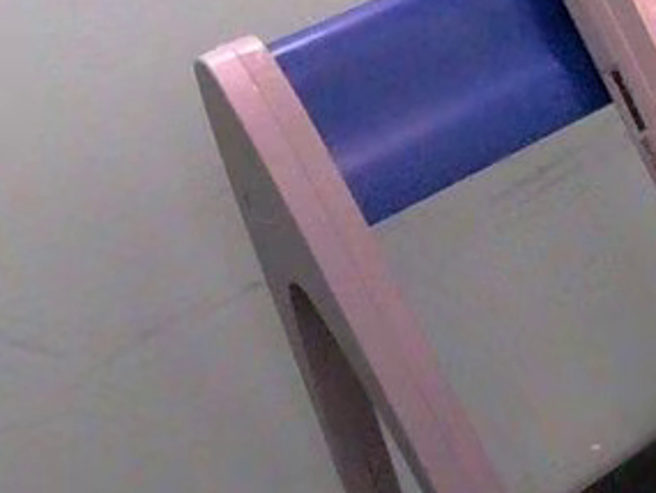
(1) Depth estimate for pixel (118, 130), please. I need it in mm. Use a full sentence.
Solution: Measured from the camera, pixel (118, 130) is 362 millimeters away.
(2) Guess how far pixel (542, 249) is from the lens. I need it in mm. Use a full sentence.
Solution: Pixel (542, 249) is at a depth of 429 millimeters.
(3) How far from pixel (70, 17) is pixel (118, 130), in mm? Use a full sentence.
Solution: In the real scene, pixel (118, 130) and pixel (70, 17) are separated by 46 millimeters, point to point.
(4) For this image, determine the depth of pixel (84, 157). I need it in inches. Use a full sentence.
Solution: From where the picture was taken, pixel (84, 157) is about 14.2 inches away.
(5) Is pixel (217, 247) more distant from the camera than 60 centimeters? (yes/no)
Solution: no
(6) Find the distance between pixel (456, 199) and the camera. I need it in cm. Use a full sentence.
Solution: Relative to the camera, pixel (456, 199) sits at a depth of 41.1 centimeters.
